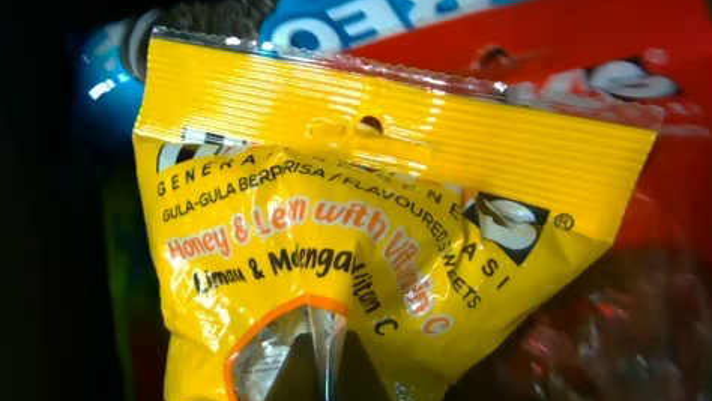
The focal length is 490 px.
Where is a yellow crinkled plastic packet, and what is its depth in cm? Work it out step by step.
Pixel: (310, 152)
Opposite edges: (145, 214), (567, 282)
Apparent size = √((567 - 145)² + (282 - 214)²) = 427 px
Real size ≈ 8.5 cm
Depth = focal length · real size / apparent size = 490 · 8.5 / 427 = 9.8 cm
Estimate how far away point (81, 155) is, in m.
0.127
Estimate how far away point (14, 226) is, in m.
0.103
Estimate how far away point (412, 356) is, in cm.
9.1
